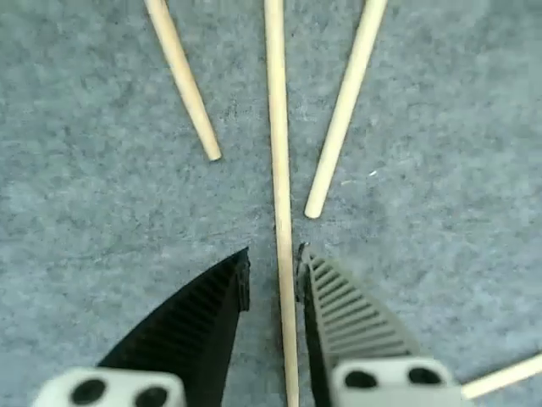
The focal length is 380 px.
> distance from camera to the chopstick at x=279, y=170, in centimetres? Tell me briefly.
The distance from the camera to the chopstick at x=279, y=170 is 12.7 centimetres.
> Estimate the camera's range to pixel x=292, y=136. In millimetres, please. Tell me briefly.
Pixel x=292, y=136 appears at a camera distance of 125 millimetres.
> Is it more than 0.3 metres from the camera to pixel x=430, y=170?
no
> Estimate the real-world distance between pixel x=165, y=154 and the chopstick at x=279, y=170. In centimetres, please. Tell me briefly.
The distance from pixel x=165, y=154 to the chopstick at x=279, y=170 is 3.8 centimetres.
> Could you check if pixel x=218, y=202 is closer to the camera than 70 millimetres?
no
